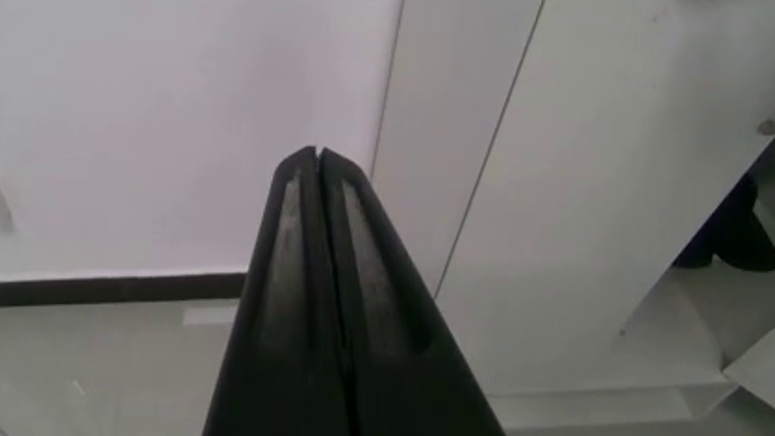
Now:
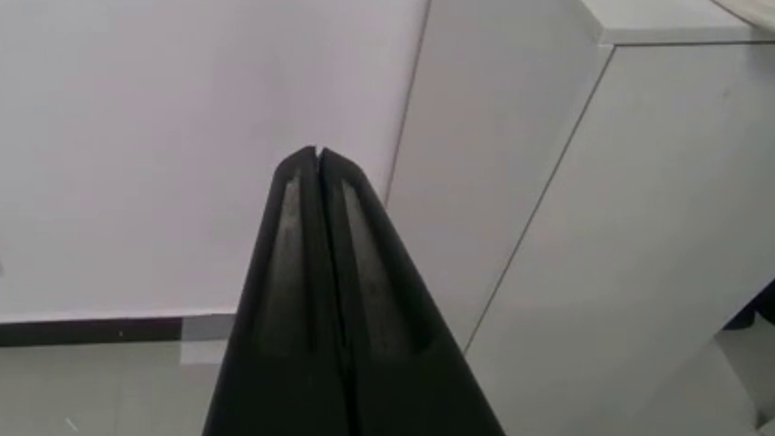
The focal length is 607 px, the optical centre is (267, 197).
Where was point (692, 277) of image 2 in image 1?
[645, 204]
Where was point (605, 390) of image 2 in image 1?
[576, 326]
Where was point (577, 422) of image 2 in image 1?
[554, 362]
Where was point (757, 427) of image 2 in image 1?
[721, 369]
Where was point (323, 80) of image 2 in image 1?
[314, 40]
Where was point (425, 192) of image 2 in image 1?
[407, 140]
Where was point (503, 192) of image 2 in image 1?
[471, 120]
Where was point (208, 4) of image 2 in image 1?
out of view
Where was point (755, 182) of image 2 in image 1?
[691, 108]
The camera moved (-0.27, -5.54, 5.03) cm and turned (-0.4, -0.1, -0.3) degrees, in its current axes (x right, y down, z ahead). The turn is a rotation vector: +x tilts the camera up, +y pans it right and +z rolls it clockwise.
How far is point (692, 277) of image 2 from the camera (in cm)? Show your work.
Match in image 1: (645, 204)
Lens distortion: small
With the camera's turn undone = (645, 204) rotated by (0.4, 0.1, 0.3) degrees = (646, 202)
Shift in y = 202 - 277 = -75 px
Pixels from centre = 202 - 197 = 5 px
Depth = (focal length × move down - pixels from centre × move ahead) / shift = (607 × (-5.54) - 5 × 5.03) / (-75) = (-3362.78 - 25.15) / (-75) = -3387.93 / (-75) = 45.2 cm
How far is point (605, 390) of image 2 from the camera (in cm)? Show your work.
Match in image 1: (576, 326)
Lens distortion: small
With the camera's turn undone = (576, 326) rotated by (0.4, 0.1, 0.3) degrees = (576, 323)
Shift in y = 323 - 390 = -67 px
Pixels from centre = 323 - 197 = 126 px
Depth = (focal length × move down - pixels from centre × move ahead) / shift = (607 × (-5.54) - 126 × 5.03) / (-67) = (-3362.78 - 633.78) / (-67) = -3996.56 / (-67) = 59.7 cm
